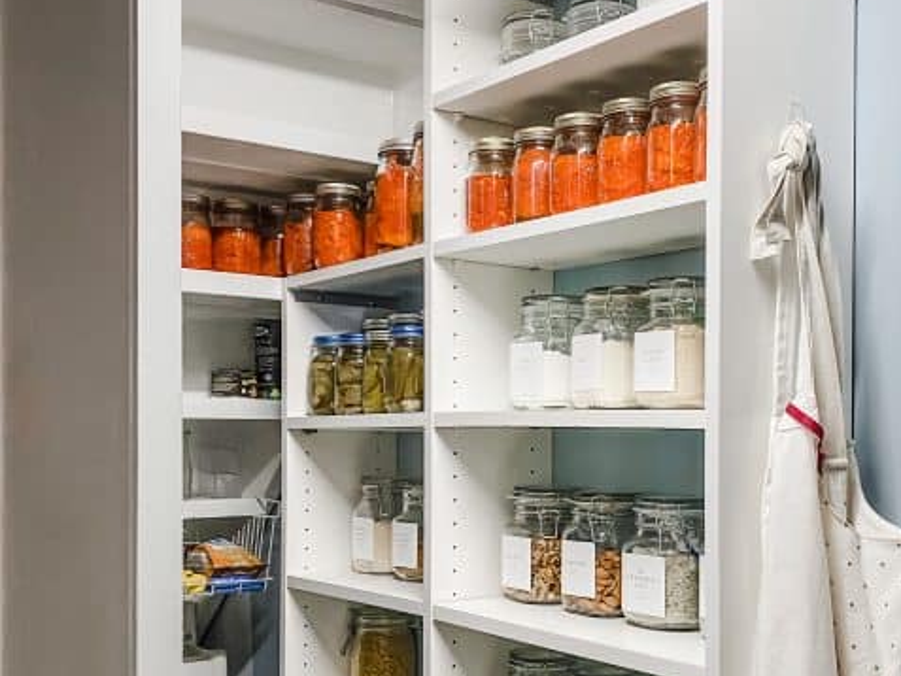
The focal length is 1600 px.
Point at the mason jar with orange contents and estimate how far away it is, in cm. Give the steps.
Location: (673, 135)
Endpoints: (665, 189), (677, 82)
Size in the image = √((677 − 665)² + (189 − 82)²) = 108 px
Actual size ≈ 15.7 cm
Distance from the camera = focal length × actual size / size in the image = 1600 × 15.7 / 108 = 232.6 cm
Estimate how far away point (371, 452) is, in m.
3.316
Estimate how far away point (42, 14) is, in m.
1.208
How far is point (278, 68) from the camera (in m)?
3.111
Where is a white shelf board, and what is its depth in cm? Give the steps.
Location: (592, 65)
Endpoints: (441, 110), (707, 25)
Size in the image = √((707 − 441)² + (110 − 25)²) = 279 px
Actual size ≈ 43.4 cm
Distance from the camera = focal length × actual size / size in the image = 1600 × 43.4 / 279 = 248.9 cm
